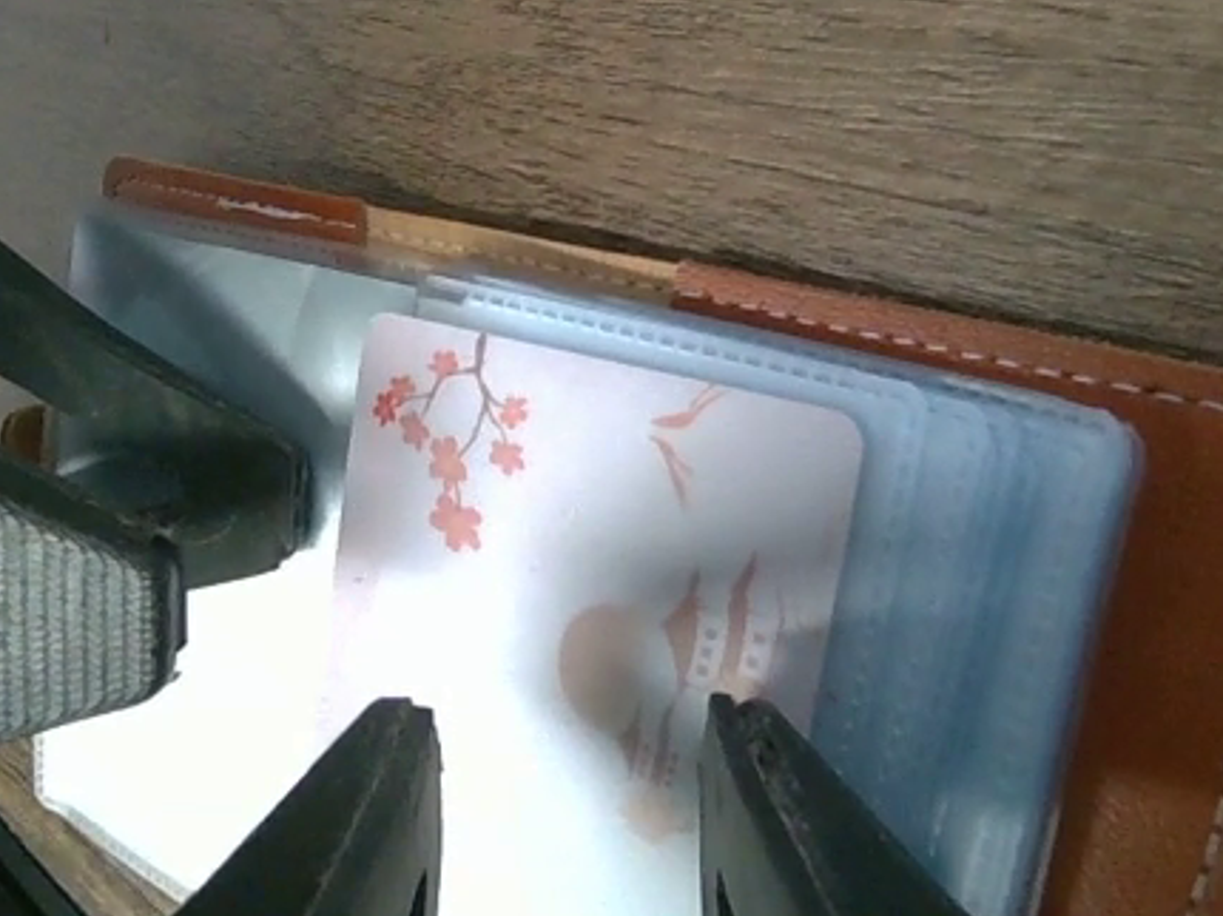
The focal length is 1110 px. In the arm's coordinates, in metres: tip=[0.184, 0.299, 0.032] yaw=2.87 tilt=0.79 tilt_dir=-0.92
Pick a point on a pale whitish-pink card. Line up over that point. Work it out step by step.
Pale whitish-pink card: pixel (590, 544)
Going straight down, the gripper lands at: (636, 740)
Error right in the picture ≈ -0.004 m
Error up in the picture ≈ 0.018 m
Picture right, in the arm's axes = (cos(yaw), sin(yaw)) = (cos(2.87), sin(2.87)) = (-0.963, 0.268)
Picture up, in the arm's axes = (-sin(yaw), cos(yaw)) = (-0.268, -0.963)
Move = error right × picture right + error up × picture up = -0.004 × (-0.963, 0.268) + 0.018 × (-0.268, -0.963) = (-0.001, -0.018) m
Target = tip + move = (0.184, 0.299) + (-0.001, -0.018) = (0.183, 0.281) m
Length of the move = √((-0.001)² + (-0.018)²) = 0.018 m
Lined up before moving (within 0.02 m)? 0.018 < 0.02, so yes
